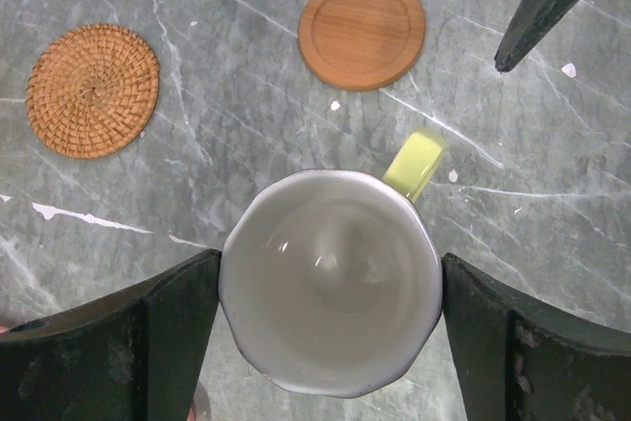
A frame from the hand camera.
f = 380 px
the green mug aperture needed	8 cm.
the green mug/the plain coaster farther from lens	The plain coaster.
